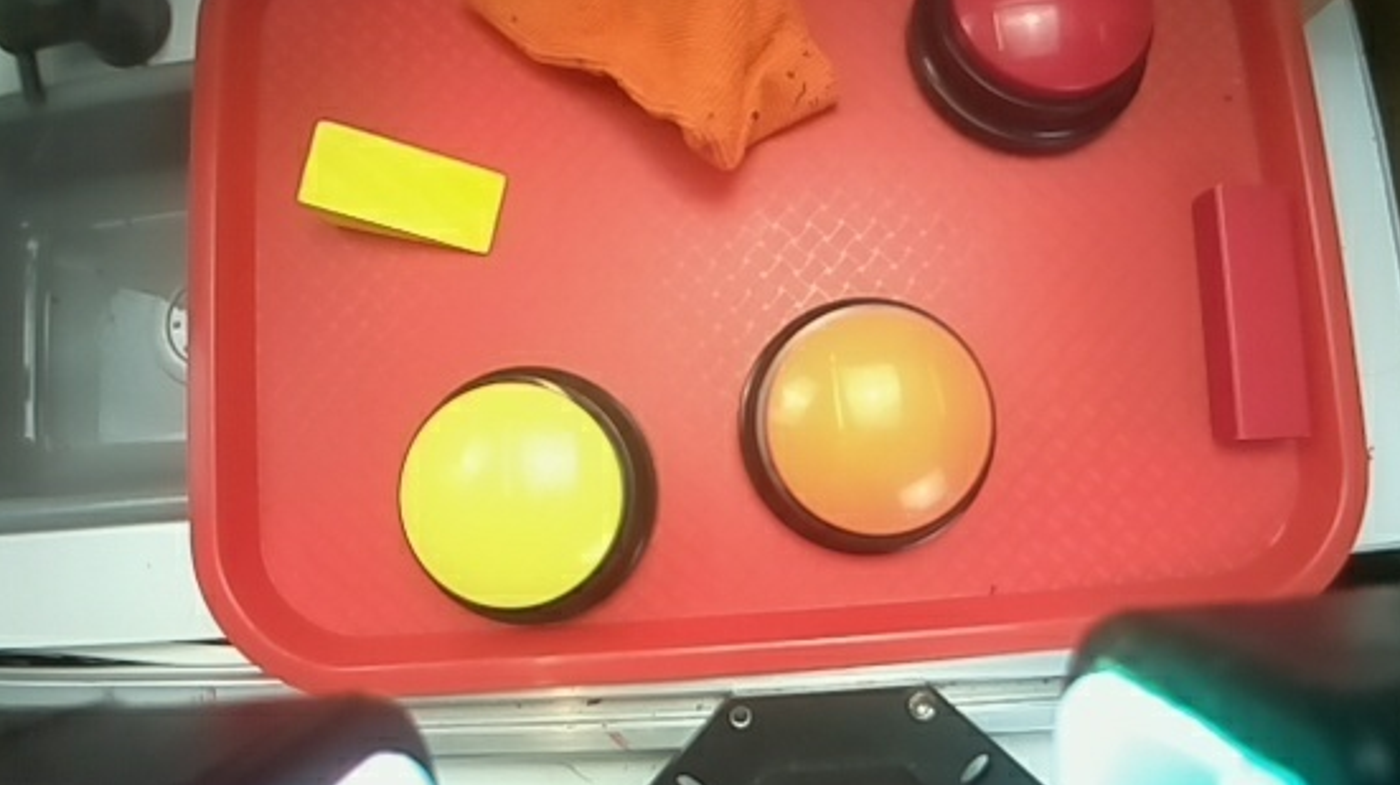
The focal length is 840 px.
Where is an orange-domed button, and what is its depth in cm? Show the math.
Pixel: (870, 420)
Edge pixels: (743, 426), (994, 426)
Span in pixels = 994 - 743 = 251 px
Actual span ≈ 8.2 cm
Depth = focal length × actual span / span in pixels = 840 × 8.2 / 251 = 27.4 cm
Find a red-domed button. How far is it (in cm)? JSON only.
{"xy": [1040, 24], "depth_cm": 27.5}
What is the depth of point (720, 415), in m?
0.294
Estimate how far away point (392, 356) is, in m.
0.295
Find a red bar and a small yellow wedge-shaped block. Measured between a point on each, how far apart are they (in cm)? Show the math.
Red bar: at (1251, 313), depth ≈ 28.9 cm
Small yellow wedge-shaped block: at (402, 186), depth ≈ 28.5 cm
Offset in the image plane ≈ 30.0 cm
Depth offset = 28.9 - 28.5 = 0.4 cm
Total distance = √(offset in the image plane² + depth offset²) = √(30.0² + 0.4²) = 30.0 cm
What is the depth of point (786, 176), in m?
0.302
